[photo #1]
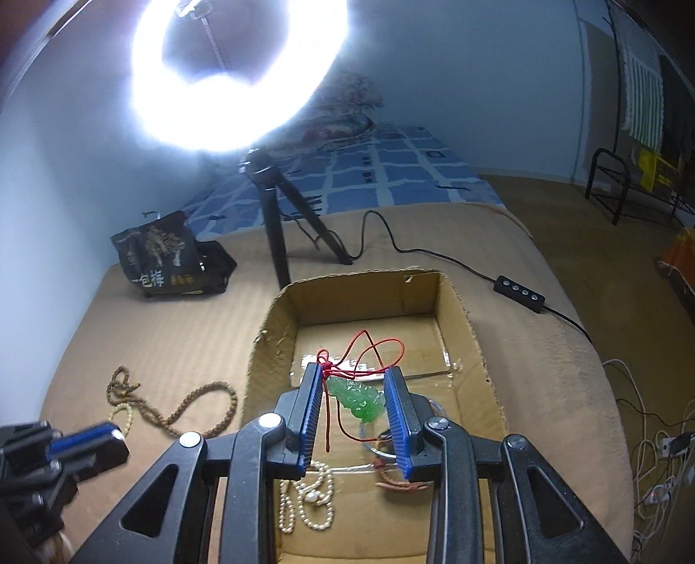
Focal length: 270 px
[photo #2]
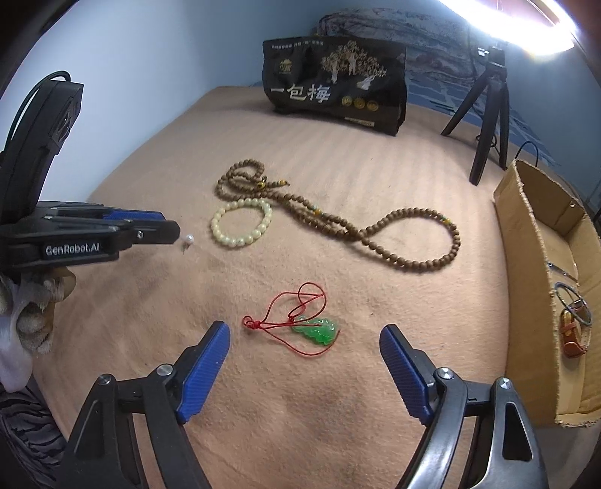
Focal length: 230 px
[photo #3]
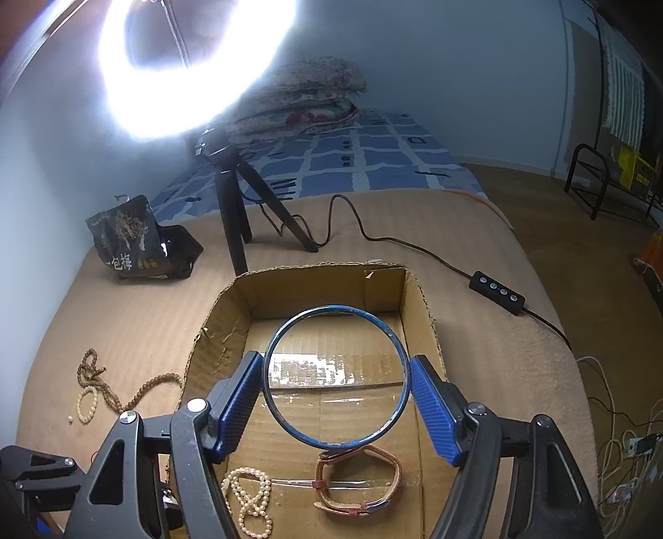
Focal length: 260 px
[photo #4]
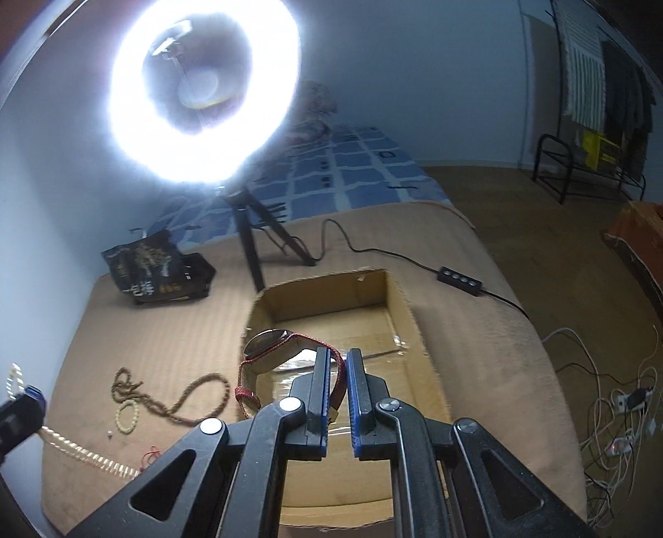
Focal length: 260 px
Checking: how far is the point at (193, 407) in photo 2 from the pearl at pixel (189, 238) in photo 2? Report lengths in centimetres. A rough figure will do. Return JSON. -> {"estimate_cm": 17}
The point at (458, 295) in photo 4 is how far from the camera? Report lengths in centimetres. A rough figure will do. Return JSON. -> {"estimate_cm": 33}
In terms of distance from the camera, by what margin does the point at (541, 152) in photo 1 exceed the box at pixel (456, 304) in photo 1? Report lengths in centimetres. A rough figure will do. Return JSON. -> {"estimate_cm": 97}
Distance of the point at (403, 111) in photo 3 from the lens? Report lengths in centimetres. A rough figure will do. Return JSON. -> {"estimate_cm": 115}
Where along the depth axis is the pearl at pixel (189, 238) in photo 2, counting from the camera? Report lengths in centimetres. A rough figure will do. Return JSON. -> {"estimate_cm": 20}
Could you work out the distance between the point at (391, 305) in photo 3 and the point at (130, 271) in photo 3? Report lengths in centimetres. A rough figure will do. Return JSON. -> {"estimate_cm": 42}
